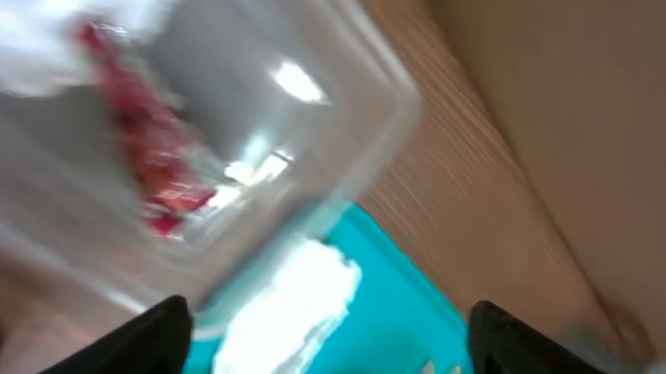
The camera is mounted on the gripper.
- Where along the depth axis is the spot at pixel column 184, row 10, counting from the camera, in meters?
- 0.241 m
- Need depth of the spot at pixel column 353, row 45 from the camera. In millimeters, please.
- 301 mm
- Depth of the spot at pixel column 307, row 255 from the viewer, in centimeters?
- 30.6 cm
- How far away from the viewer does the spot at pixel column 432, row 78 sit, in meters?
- 0.339 m
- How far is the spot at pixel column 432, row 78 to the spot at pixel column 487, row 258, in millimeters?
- 214 mm
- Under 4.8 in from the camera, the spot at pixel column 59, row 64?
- no
